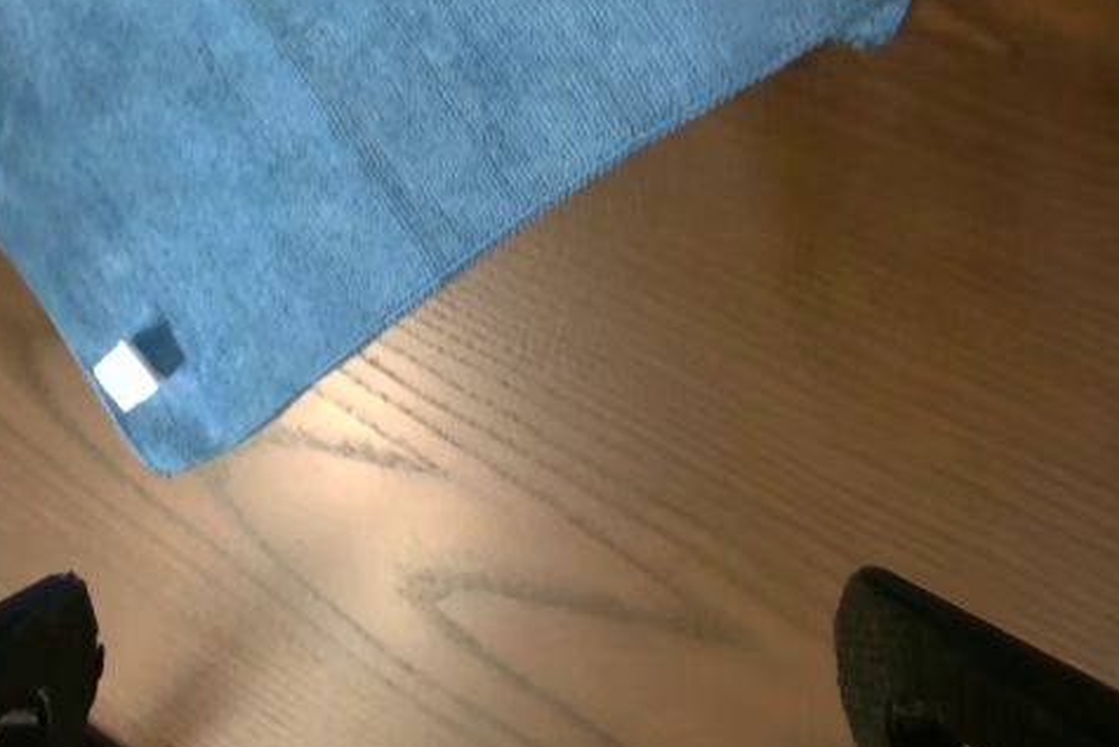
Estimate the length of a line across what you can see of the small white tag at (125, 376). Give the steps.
Real span ≈ 2.2 cm
Edges: (107, 353), (144, 399)
Span in the image = √((144 - 107)² + (399 - 353)²) = 59 px
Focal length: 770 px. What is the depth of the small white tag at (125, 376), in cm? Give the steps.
Depth = focal length × real span / span in the image = 770 × 2.2 / 59 = 28.7 cm
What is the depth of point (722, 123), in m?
0.210
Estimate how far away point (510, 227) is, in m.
0.231
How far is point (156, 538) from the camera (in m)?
0.308
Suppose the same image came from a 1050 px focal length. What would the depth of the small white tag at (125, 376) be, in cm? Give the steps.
Depth = focal length × real span / span in the image = 1050 × 2.2 / 59 = 39.2 cm
